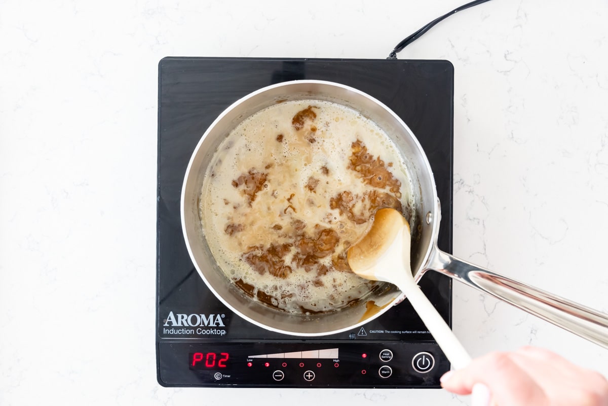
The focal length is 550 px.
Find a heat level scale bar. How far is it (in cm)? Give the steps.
Pixel: (303, 354)
Edge pixels: (247, 357), (338, 351)
Size in pixels = sqrt((338 - 247)**2 + (357 - 351)**2) = 91 px
Real size ~ 9.5 cm
Depth = focal length * real size / size in pixels = 550 * 9.5 / 91 = 57.4 cm
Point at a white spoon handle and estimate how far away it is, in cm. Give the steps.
Pixel: (437, 326)
Edge pixels: (405, 281), (465, 366)
Size in pixels = sqrt((465 - 405)**2 + (366 - 281)**2) = 104 px
Real size ~ 8.3 cm
Depth = focal length * real size / size in pixels = 550 * 8.3 / 104 = 43.9 cm
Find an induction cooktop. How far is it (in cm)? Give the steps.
Pixel: (243, 342)
Edge pixels: (277, 386), (306, 60)
Size in pixels = sqrt((306 - 277)**2 + (386 - 60)**2) = 327 px
Real size ~ 33.9 cm
Depth = focal length * real size / size in pixels = 550 * 33.9 / 327 = 57.0 cm
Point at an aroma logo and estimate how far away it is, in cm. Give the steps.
Pixel: (194, 320)
Edge pixels: (166, 319), (223, 320)
Size in pixels = sqrt((223 - 166)**2 + (320 - 319)**2) = 57 px
Real size ~ 5.9 cm
Depth = focal length * real size / size in pixels = 550 * 5.9 / 57 = 56.9 cm
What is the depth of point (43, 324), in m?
0.63
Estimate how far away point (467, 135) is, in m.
0.62
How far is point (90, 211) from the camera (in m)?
0.62
